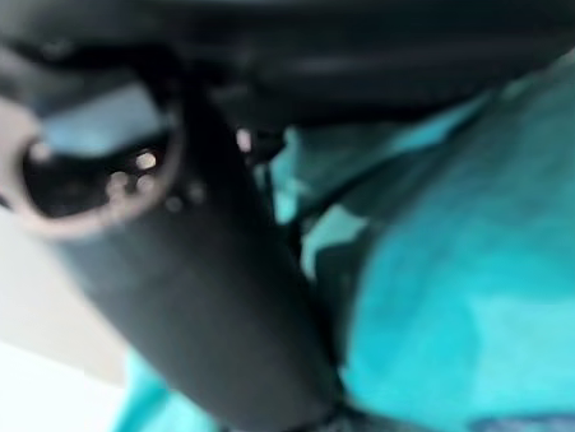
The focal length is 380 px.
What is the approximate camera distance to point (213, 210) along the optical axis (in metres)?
0.06

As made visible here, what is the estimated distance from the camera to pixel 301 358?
0.08 m

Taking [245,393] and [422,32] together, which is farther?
[245,393]

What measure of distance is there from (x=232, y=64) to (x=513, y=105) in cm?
6.3

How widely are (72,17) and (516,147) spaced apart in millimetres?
82

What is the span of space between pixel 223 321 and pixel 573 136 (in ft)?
0.26

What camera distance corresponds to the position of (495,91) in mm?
81

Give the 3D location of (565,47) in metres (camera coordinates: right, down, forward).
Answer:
(0.048, -0.029, 0.062)

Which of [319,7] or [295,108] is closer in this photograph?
[319,7]

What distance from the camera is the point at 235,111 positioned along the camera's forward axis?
0.239ft

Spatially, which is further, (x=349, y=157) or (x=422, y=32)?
(x=349, y=157)

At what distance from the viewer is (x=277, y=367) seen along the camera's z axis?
0.255 ft

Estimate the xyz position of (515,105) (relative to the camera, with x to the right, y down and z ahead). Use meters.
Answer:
(0.052, -0.025, 0.083)

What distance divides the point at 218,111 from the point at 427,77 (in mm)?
36

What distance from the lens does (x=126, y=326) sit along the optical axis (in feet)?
0.23

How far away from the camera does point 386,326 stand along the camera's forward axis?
0.07 meters

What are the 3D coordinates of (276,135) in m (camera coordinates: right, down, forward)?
(-0.003, -0.026, 0.124)

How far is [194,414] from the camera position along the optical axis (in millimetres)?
96

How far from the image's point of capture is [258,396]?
80mm

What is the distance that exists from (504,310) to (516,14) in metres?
0.05

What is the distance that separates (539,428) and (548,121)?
6.2cm
